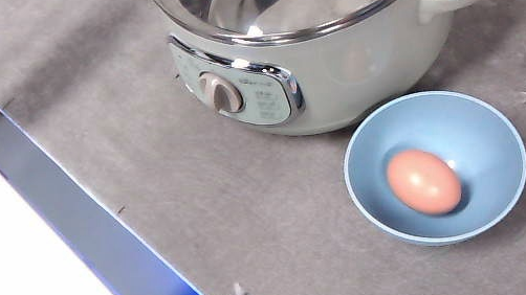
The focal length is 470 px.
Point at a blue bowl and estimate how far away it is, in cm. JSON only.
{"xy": [487, 166], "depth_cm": 36.1}
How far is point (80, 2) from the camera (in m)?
0.591
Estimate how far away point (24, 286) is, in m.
0.464
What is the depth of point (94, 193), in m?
0.477
